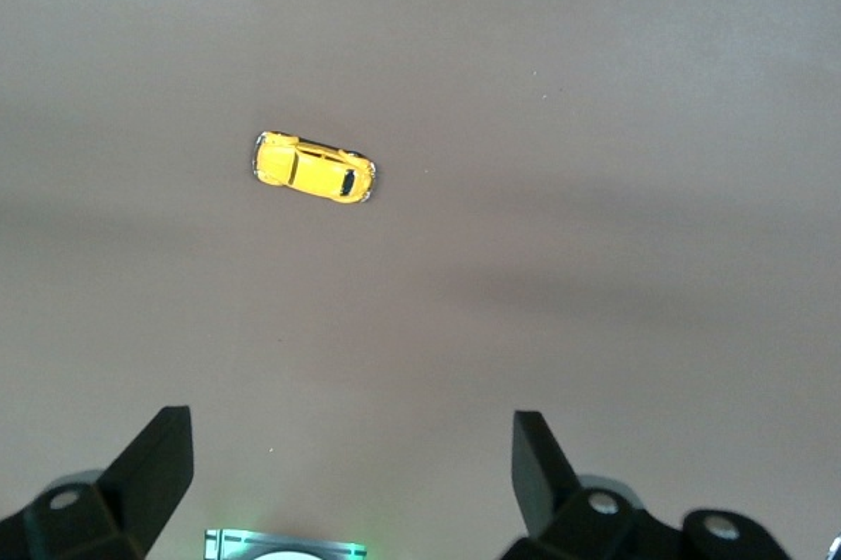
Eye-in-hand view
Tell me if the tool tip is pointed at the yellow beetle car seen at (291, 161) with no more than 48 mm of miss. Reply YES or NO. NO
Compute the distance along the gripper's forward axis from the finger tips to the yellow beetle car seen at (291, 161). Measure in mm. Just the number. 332
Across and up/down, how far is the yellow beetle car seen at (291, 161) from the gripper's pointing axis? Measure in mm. 76 left, 77 up
